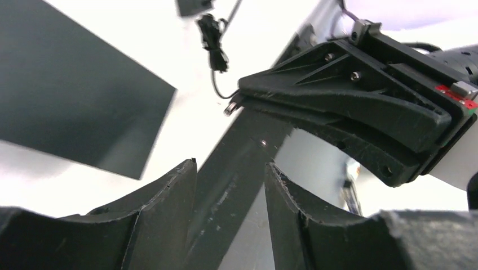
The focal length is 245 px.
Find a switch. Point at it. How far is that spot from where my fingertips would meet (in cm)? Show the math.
Where the fingertips would meet: pixel (229, 165), depth ≈ 14.9 cm
Switch: pixel (73, 95), depth ≈ 18.3 cm
Forward = object depth - fingertip depth = 18.3 - 14.9 = 3.4 cm
Right of the fingertips ≈ -12.0 cm
Down from the fingertips ≈ -4.9 cm
Straight-line distance = sqrt(forward^2 + right^2 + down^2) = sqrt(3.4^2 + (-12.0)^2 + (-4.9)^2) = 13.4 cm
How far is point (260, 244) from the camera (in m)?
0.438
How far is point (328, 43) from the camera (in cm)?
17.8
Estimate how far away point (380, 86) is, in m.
0.149
